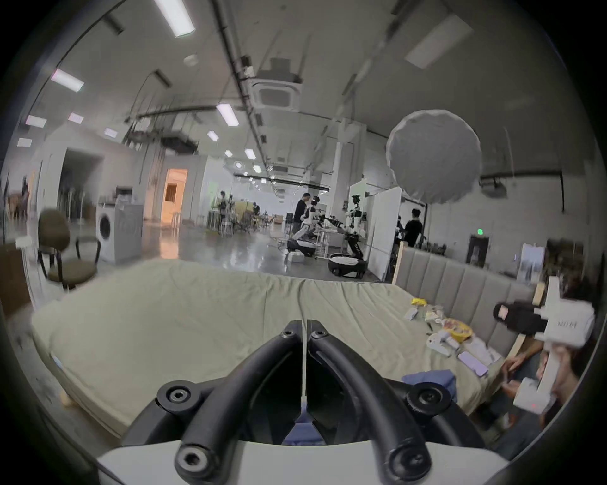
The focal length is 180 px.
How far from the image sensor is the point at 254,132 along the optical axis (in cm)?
526.8

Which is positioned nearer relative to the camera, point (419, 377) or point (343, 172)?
point (419, 377)

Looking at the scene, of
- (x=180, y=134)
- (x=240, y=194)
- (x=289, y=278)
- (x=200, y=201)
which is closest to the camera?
(x=289, y=278)

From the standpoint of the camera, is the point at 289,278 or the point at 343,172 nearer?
the point at 289,278

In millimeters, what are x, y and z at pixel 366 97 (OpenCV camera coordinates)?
(1937, -4520, 4141)

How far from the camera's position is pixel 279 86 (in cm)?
242.0

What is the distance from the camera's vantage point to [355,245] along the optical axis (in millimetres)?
3262

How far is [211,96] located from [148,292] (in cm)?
661.4

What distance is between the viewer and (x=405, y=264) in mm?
1329

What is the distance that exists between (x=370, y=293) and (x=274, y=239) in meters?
5.19

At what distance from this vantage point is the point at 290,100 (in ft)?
9.35

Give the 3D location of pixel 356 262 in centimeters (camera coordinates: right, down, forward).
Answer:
(93.8, 34.9, 311.4)

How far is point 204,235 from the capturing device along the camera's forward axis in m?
4.90

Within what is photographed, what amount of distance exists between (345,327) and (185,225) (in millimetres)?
7123

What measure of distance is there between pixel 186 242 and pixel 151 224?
269.8 centimetres

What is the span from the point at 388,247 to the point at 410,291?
195.7 centimetres

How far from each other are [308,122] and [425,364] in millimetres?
7828

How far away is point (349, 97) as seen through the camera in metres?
3.70

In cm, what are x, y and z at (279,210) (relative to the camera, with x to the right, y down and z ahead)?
(-100.8, -139.0, 746.5)

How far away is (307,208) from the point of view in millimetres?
4500

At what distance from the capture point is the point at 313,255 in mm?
4547

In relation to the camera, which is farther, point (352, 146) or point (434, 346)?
point (352, 146)

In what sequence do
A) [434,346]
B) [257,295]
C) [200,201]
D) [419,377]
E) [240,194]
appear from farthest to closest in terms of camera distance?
[240,194], [200,201], [257,295], [434,346], [419,377]
